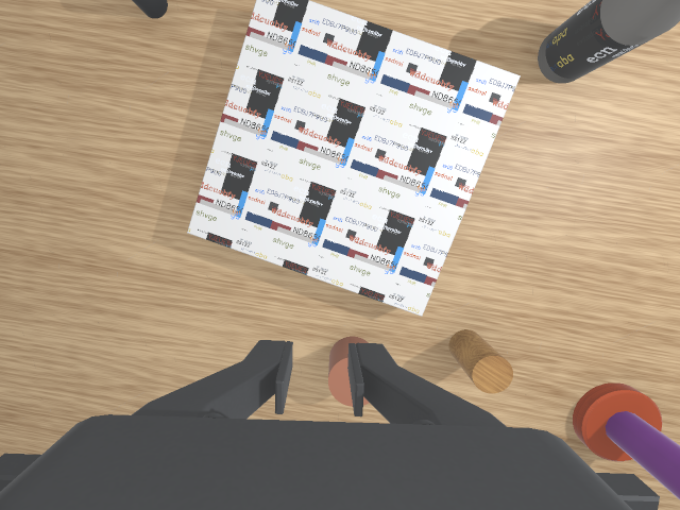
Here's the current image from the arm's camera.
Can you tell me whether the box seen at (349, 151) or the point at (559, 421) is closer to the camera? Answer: The box seen at (349, 151)
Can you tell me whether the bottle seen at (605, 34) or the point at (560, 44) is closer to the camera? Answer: The bottle seen at (605, 34)
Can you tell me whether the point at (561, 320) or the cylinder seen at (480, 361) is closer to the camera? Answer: The cylinder seen at (480, 361)
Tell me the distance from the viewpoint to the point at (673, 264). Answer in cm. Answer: 43.0cm
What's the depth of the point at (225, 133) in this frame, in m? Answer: 0.350m
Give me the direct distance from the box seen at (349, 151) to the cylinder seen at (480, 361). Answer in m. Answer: 0.245m
